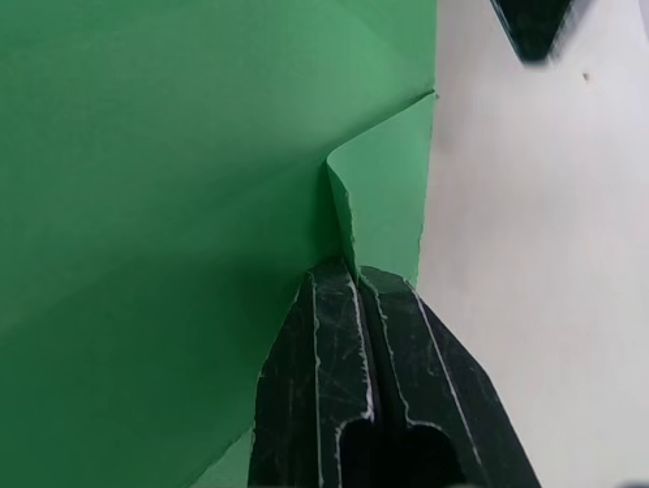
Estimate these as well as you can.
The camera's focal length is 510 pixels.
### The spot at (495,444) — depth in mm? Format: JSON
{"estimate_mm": 59}

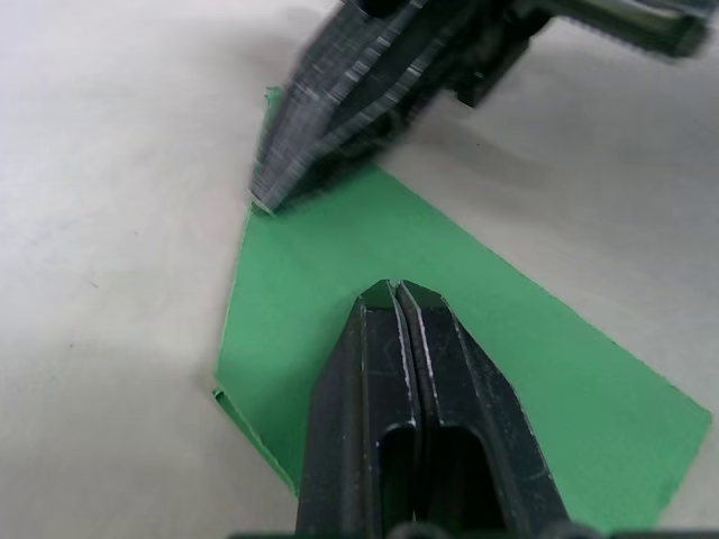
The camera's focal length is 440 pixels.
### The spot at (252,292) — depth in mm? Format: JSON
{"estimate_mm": 105}

